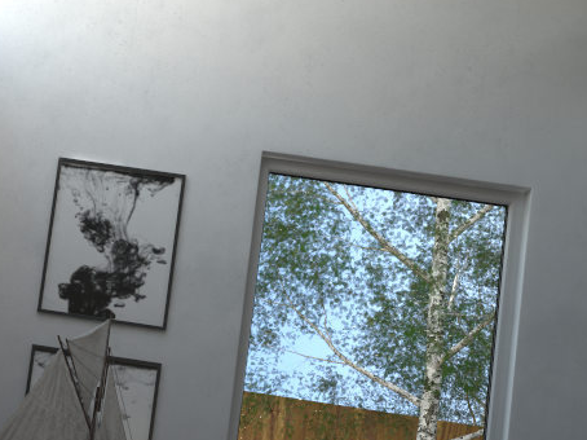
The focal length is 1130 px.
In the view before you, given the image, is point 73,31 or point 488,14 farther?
point 488,14

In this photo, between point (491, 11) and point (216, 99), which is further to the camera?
point (491, 11)

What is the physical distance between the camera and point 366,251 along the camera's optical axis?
4413 millimetres

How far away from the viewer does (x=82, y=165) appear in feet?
13.6

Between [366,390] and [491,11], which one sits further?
[491,11]

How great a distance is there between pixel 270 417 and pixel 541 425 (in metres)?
0.94

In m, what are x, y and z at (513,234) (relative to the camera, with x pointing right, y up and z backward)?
(0.78, -0.06, -4.50)

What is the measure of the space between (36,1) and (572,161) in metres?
2.04

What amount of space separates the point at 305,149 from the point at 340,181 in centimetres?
19

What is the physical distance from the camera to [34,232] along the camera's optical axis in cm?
408

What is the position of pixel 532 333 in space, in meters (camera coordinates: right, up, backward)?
(0.83, -0.42, -4.38)

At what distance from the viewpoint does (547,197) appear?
4494 mm

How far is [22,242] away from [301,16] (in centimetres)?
135

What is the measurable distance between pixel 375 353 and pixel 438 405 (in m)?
0.29

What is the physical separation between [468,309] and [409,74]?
2.94 ft

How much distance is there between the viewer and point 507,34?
4591 mm

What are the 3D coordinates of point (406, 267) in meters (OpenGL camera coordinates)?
(0.40, -0.18, -4.44)

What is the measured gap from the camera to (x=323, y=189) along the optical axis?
4427 millimetres

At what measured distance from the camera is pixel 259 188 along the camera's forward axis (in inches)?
171

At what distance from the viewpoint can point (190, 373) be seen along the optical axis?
4.10 meters

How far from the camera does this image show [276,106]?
4.36m
